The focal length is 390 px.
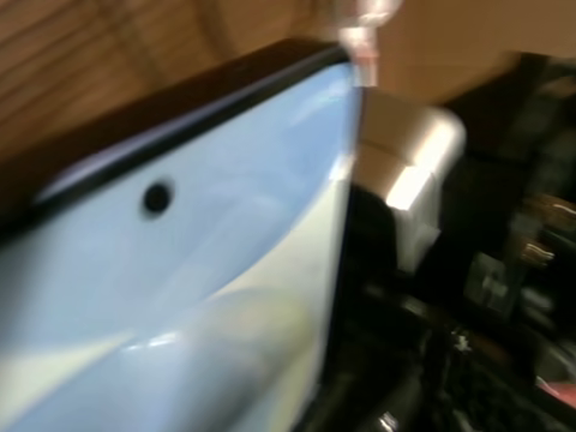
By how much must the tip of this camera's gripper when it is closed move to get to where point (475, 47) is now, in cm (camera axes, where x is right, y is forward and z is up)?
(33.8, 61.8, 33.1)

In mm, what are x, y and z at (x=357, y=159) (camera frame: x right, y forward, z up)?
(15, 86, 12)

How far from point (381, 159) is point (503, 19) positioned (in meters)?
0.741

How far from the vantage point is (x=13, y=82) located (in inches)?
6.00

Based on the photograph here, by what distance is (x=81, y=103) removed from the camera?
0.594ft

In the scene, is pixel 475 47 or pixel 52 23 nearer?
pixel 52 23

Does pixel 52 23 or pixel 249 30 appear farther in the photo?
pixel 249 30

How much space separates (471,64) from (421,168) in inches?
30.23

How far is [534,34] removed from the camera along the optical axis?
0.664m

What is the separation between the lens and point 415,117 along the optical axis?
84mm

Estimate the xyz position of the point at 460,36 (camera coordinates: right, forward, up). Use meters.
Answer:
(0.301, 0.711, 0.316)

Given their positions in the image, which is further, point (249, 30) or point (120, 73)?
point (249, 30)

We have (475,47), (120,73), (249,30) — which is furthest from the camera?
(475,47)

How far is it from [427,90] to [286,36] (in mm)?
548

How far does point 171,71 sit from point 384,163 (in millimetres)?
188

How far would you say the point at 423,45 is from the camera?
0.747 m

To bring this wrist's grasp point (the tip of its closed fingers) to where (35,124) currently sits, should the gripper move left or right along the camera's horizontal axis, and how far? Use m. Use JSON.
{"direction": "left", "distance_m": 0.103}

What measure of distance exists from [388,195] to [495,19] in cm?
74.6

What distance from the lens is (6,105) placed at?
0.152 metres

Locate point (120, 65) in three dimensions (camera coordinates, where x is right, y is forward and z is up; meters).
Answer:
(-0.088, 0.197, 0.079)

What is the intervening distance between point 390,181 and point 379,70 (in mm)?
569

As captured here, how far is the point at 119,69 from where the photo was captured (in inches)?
7.74

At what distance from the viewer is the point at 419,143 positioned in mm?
82

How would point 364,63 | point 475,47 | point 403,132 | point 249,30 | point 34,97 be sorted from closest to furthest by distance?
1. point 403,132
2. point 34,97
3. point 249,30
4. point 364,63
5. point 475,47

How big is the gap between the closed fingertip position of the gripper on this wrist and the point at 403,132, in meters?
0.062

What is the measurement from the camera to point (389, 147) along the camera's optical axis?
0.083 meters
